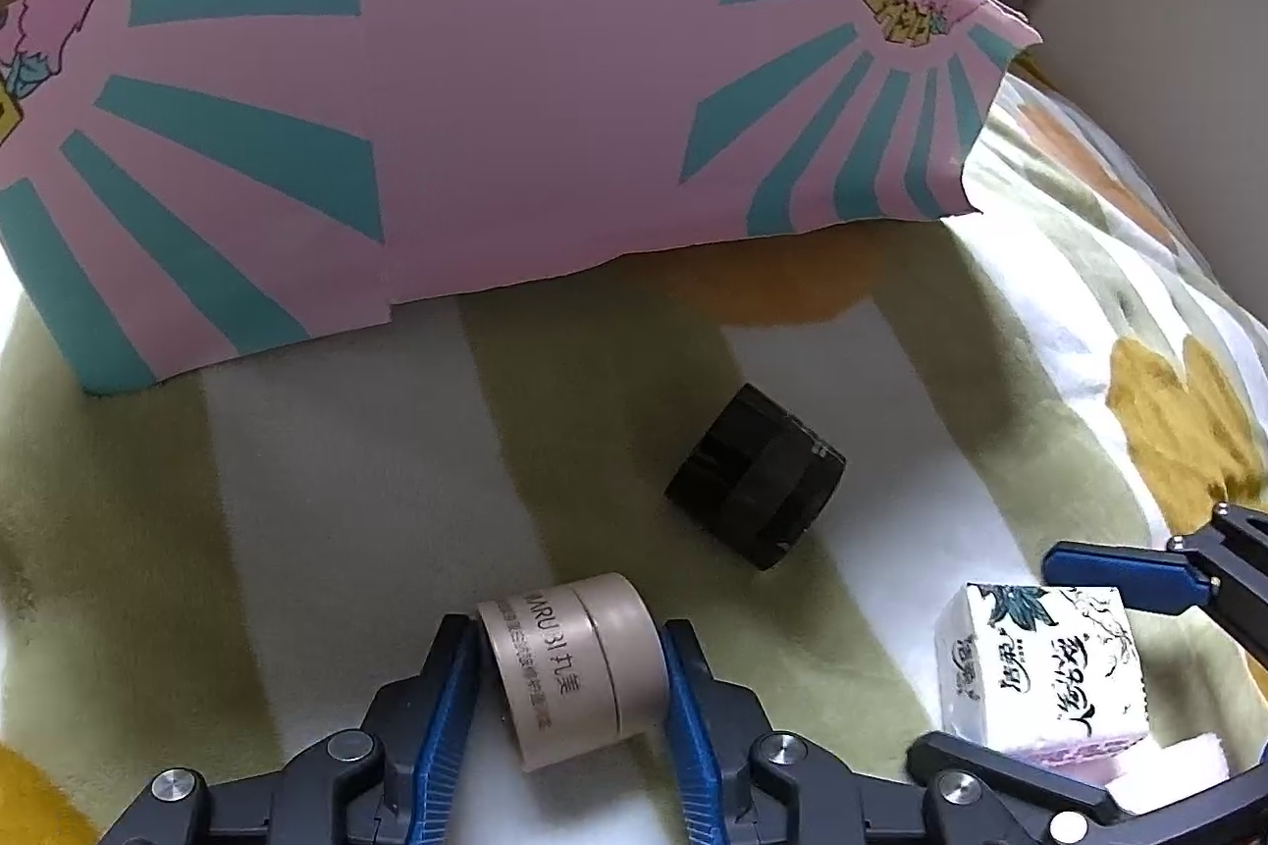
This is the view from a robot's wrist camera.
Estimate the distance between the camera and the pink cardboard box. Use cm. It's 10.4 centimeters away.
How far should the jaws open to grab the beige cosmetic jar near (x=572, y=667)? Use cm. 2.9 centimeters wide.
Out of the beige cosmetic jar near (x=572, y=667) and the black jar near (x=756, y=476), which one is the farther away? The black jar sits farther back.
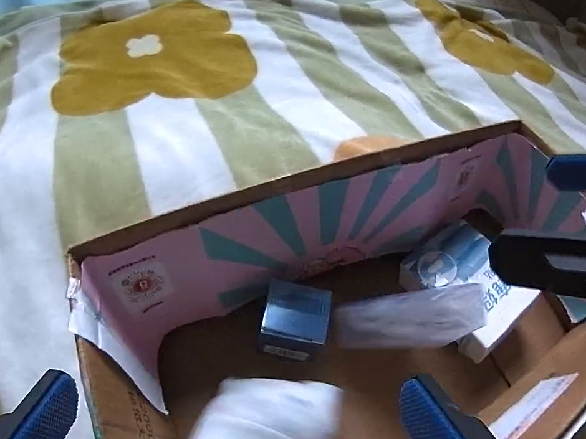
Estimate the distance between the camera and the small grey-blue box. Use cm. It's 21.3 centimeters away.
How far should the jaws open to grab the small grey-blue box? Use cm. 3.8 centimeters wide.
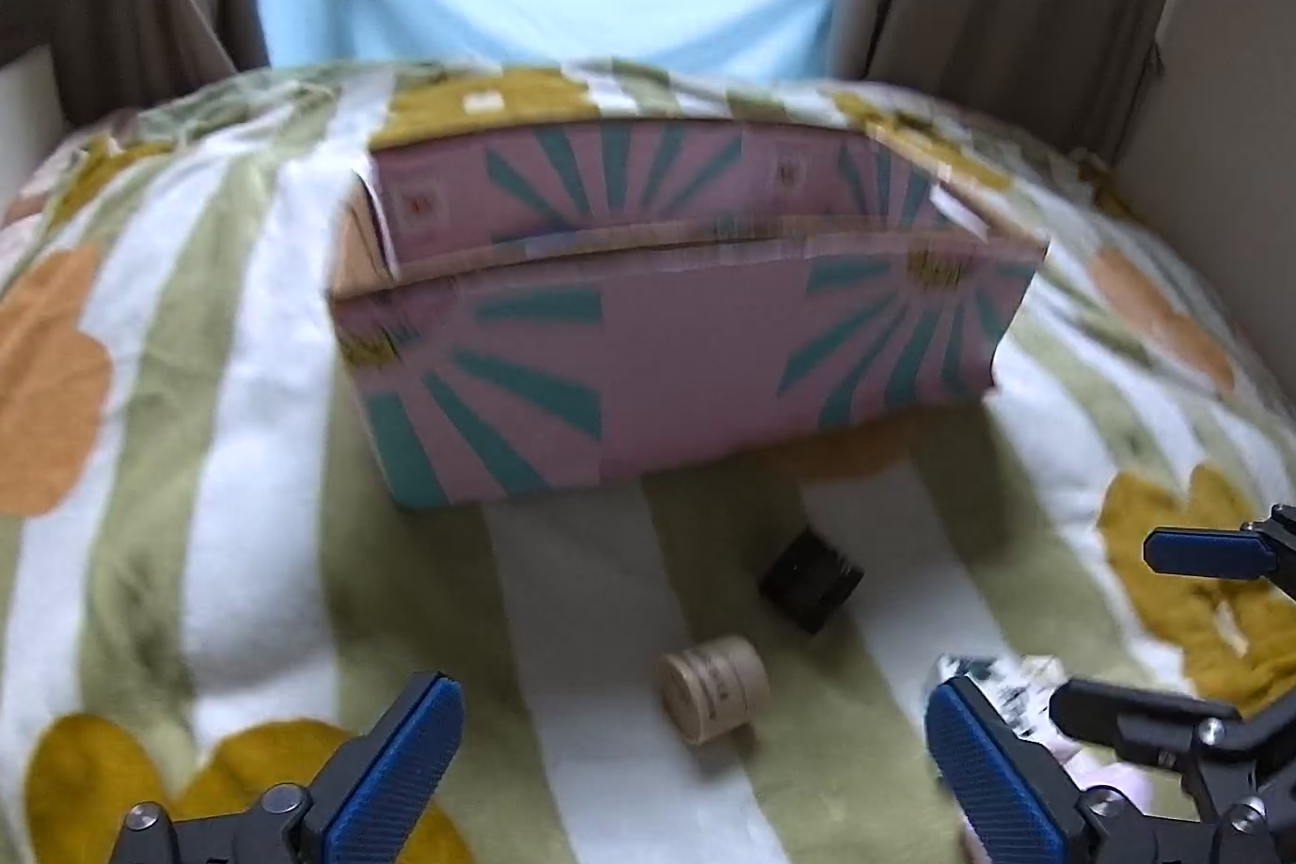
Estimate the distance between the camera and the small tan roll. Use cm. It's 18.9 centimeters away.
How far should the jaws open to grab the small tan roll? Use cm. 3.9 centimeters wide.
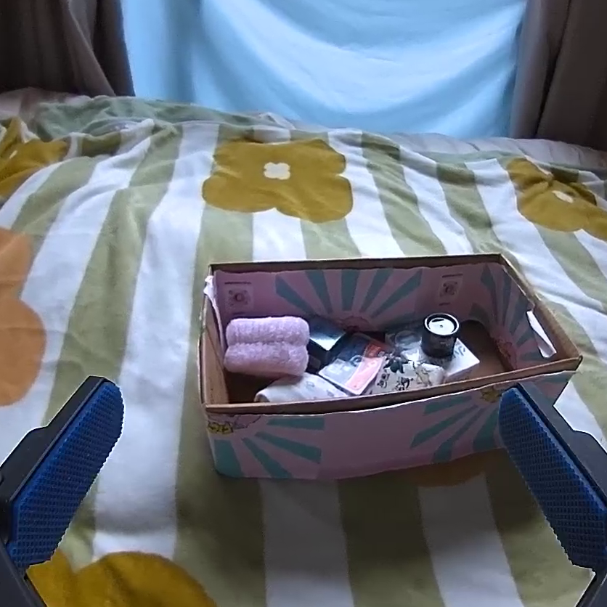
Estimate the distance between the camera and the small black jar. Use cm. It's 42.0 centimeters away.
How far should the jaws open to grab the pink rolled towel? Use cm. 7.4 centimeters wide.
